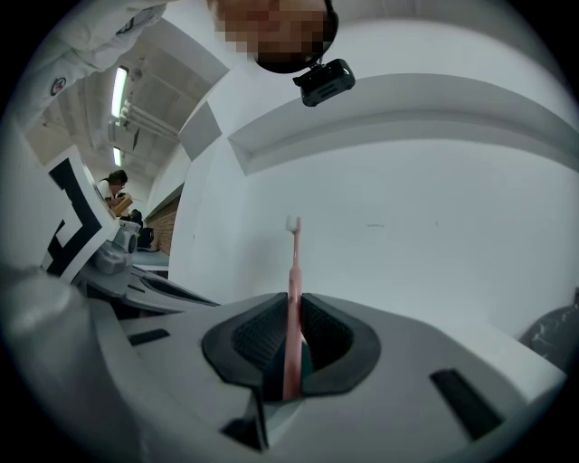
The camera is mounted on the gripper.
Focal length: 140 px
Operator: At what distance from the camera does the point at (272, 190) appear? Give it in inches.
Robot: The point at (272, 190) sits about 21.7 inches away.
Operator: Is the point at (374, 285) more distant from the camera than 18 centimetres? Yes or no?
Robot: Yes
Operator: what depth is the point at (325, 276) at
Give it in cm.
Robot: Approximately 40.8 centimetres.
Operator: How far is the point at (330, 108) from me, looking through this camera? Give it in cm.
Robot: About 39.8 centimetres.
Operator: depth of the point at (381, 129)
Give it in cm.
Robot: The camera is 36.0 centimetres from the point at (381, 129).
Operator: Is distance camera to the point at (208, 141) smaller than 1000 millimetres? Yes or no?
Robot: Yes
